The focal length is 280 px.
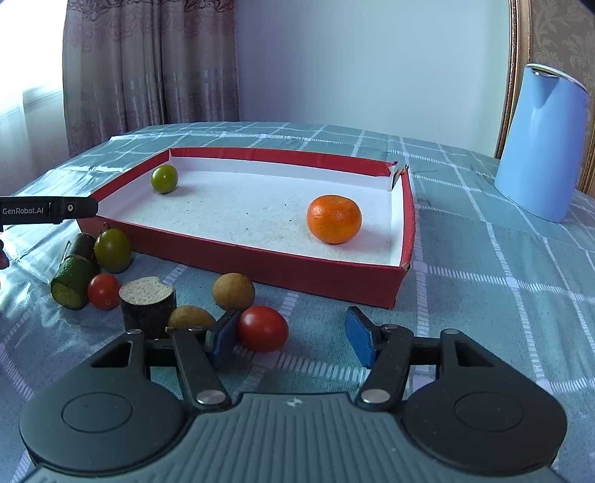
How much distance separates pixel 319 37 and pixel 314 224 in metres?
1.119

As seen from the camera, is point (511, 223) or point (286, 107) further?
point (286, 107)

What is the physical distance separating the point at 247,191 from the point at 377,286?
0.199m

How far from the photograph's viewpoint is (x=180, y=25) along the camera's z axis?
2.677ft

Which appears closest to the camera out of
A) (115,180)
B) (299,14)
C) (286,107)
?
(115,180)

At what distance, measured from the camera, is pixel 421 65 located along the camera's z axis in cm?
81.6

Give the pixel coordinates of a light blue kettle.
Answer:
[540,145]

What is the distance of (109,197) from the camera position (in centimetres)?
27.4

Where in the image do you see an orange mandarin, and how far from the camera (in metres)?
(334, 218), 0.215 metres

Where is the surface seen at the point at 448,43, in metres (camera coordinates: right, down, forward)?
(0.545, -0.721, 0.711)

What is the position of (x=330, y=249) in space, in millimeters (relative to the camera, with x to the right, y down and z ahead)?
(27, 7, 224)

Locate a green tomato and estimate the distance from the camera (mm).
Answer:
(164, 179), 299 mm

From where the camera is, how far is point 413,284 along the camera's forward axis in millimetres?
192

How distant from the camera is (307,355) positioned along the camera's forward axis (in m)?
0.145

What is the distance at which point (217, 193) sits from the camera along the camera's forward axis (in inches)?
12.09

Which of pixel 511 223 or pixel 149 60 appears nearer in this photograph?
pixel 511 223

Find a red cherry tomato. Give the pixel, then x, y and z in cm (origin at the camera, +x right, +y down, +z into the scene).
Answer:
(263,329), at (-1.7, 4.4, 13.6)

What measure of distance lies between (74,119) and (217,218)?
2.945 feet

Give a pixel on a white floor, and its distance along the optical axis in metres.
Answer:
[247,208], 0.279 metres

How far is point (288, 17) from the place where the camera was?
94.9 cm

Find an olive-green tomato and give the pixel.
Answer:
(112,250)

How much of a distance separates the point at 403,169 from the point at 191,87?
1.152 metres

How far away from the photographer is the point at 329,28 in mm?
907
